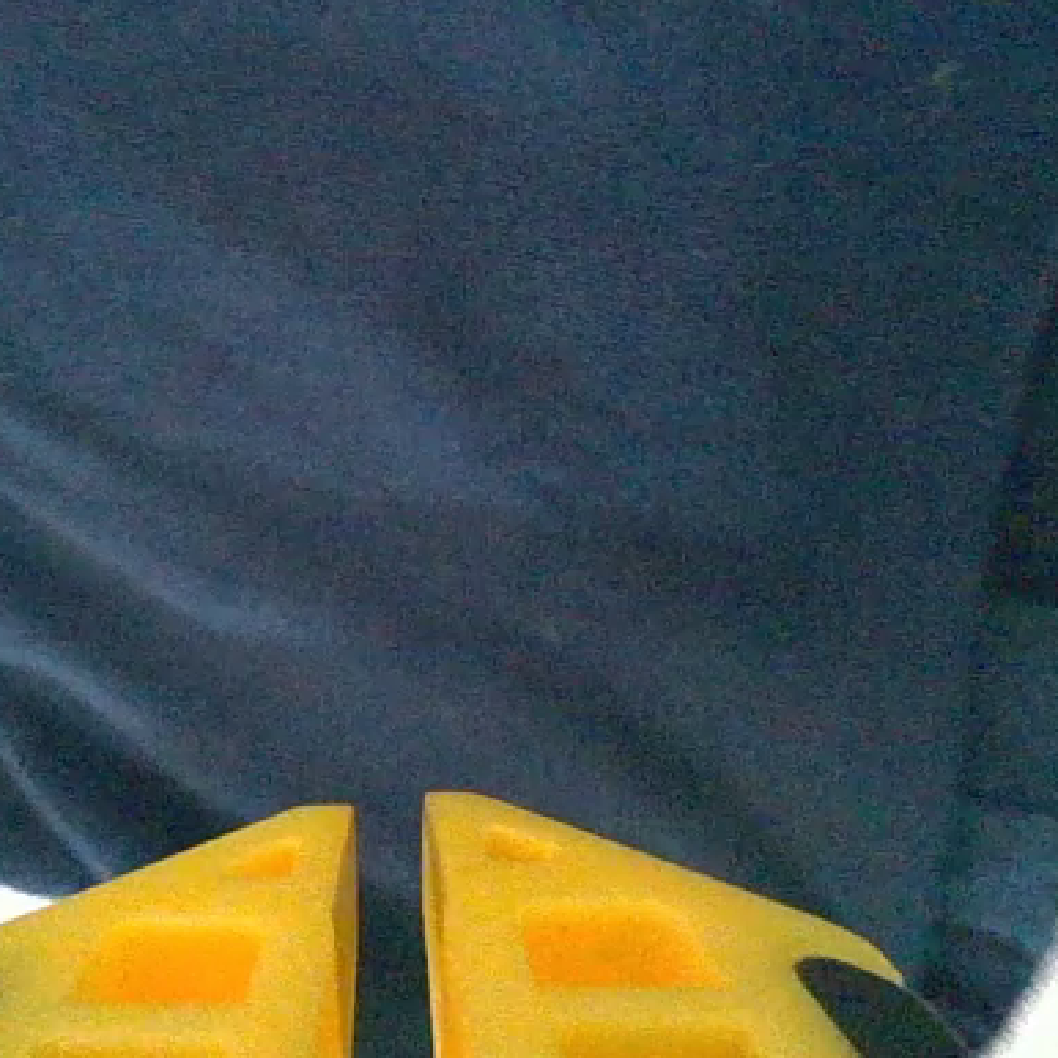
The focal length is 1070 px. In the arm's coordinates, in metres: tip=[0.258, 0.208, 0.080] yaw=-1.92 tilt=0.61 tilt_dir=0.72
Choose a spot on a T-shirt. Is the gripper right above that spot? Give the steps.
T-shirt: pixel (371, 300)
Spot straight below the gripper: (609, 653)
Offset right in the image ~ -0.034 m
Offset up in the image ~ 0.046 m
Image right, in the arm's axes = (cos(yaw), sin(yaw)) = (cos(-1.92), sin(-1.92)) = (-0.342, -0.940)
Image up, in the arm's axes = (-sin(yaw), cos(yaw)) = (0.940, -0.342)
Move = offset right * image right + offset up * image up = -0.034 * (-0.342, -0.940) + 0.046 * (0.940, -0.342) = (0.055, 0.016) m
New position = tip + move = (0.258, 0.208) + (0.055, 0.016) = (0.313, 0.224) m
Length of the move = sqrt(0.055**2 + 0.016**2) = 0.057 m
Lined up (within 0.02 m)? 0.057 >= 0.02, so no
